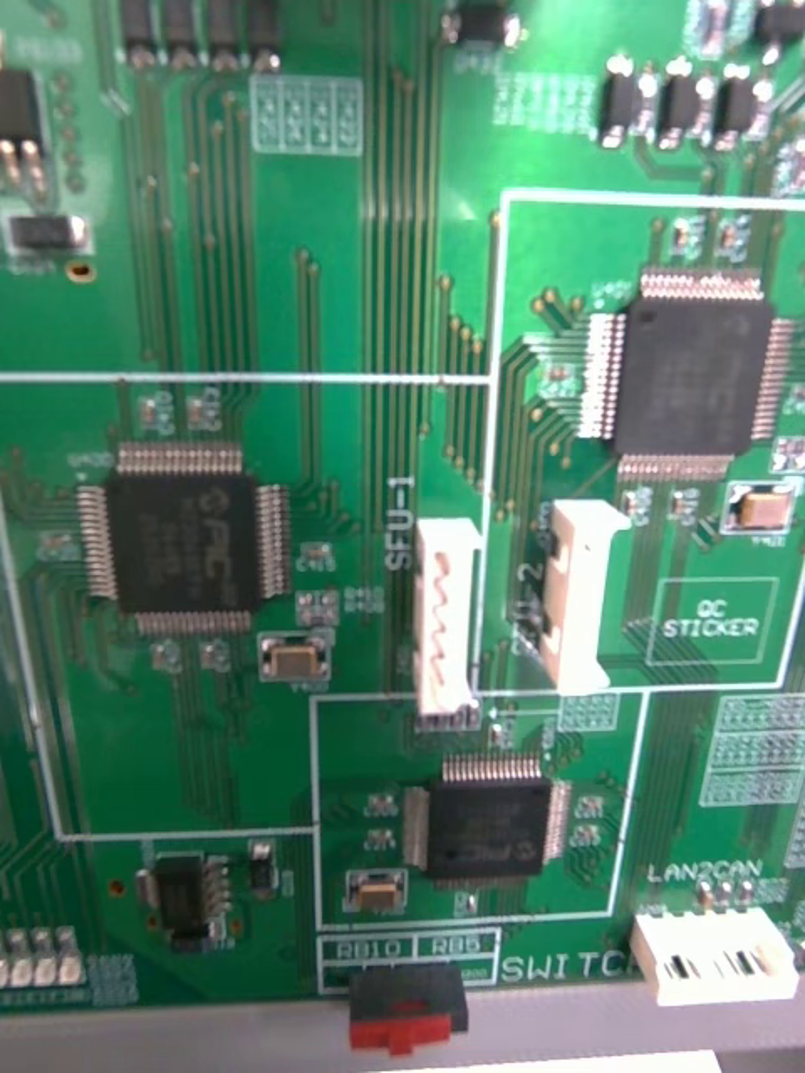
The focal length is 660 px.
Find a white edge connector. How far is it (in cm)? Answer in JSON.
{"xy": [711, 959], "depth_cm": 5.8}
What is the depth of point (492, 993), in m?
0.062
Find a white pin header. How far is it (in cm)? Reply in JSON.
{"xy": [446, 621], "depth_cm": 4.5}
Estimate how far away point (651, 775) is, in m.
0.055
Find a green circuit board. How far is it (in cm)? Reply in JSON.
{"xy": [359, 200], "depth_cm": 3.9}
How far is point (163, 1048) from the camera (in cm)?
6.1
